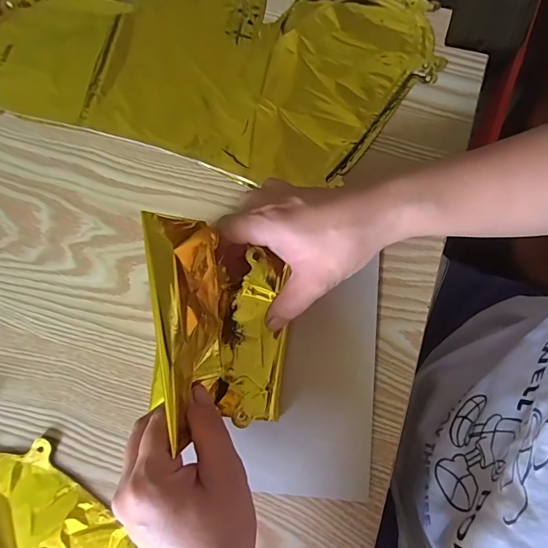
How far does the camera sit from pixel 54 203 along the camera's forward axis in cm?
40.3

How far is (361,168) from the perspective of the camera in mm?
364

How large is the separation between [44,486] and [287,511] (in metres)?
0.187

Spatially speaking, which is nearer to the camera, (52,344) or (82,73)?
(52,344)

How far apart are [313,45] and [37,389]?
0.387m

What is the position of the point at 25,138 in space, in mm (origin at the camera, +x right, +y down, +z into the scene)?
(-227, -123, 426)

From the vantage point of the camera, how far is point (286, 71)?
0.394 meters

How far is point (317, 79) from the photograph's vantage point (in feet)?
1.277

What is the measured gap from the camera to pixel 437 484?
314mm

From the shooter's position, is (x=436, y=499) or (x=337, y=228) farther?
(x=436, y=499)

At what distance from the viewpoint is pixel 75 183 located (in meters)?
0.405

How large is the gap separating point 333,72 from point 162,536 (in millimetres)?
386

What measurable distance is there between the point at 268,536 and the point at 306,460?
61 mm

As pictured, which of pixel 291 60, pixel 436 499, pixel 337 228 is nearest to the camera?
pixel 337 228

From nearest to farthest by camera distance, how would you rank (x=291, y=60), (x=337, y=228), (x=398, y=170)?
(x=337, y=228)
(x=398, y=170)
(x=291, y=60)

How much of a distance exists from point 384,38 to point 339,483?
391mm

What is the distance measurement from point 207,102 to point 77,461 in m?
0.325

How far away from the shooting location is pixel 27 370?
0.360 meters

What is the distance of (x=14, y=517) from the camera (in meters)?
0.322

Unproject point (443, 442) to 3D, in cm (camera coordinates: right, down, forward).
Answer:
(14.9, 14.8, 33.1)

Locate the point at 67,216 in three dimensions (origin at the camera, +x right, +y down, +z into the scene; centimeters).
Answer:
(-18.0, -4.8, 39.7)

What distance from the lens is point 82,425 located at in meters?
0.340

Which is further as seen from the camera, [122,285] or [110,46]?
[110,46]
